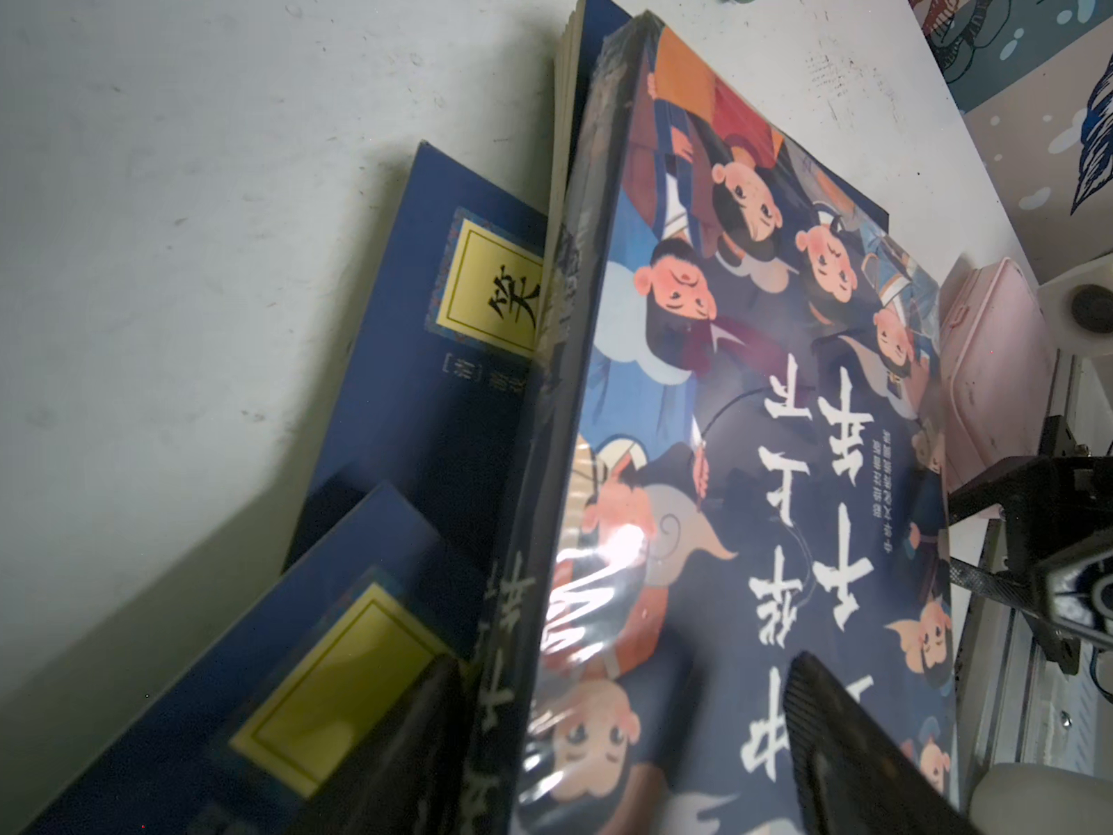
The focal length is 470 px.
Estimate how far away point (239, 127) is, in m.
0.117
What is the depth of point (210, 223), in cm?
10.9
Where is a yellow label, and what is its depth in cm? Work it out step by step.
Pixel: (494, 300)
Opposite edges: (482, 340), (509, 241)
Size in the image = √((509 − 482)² + (340 − 241)²) = 103 px
Actual size ≈ 2.9 cm
Distance = focal length × actual size / size in the image = 470 × 2.9 / 103 = 13.2 cm
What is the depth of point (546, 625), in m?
0.084
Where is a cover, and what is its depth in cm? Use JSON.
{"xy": [730, 520], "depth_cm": 11.7}
